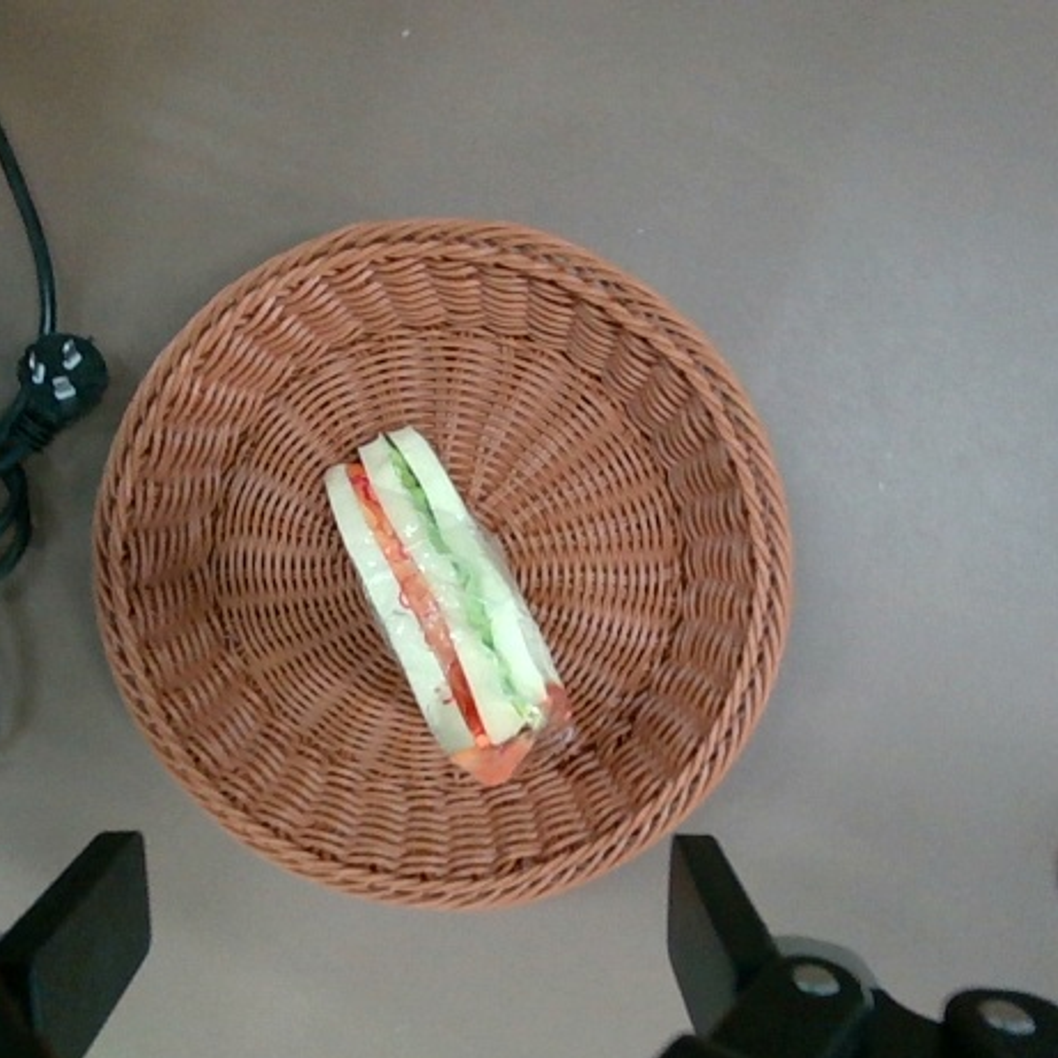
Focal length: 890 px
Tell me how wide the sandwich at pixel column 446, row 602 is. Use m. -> approximately 0.051 m
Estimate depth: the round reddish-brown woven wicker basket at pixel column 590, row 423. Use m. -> approximately 0.393 m
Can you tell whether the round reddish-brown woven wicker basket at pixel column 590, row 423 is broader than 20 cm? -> yep
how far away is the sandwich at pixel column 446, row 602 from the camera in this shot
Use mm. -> approximately 330 mm
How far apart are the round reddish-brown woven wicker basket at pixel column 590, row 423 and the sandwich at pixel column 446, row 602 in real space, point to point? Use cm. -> approximately 11.6 cm
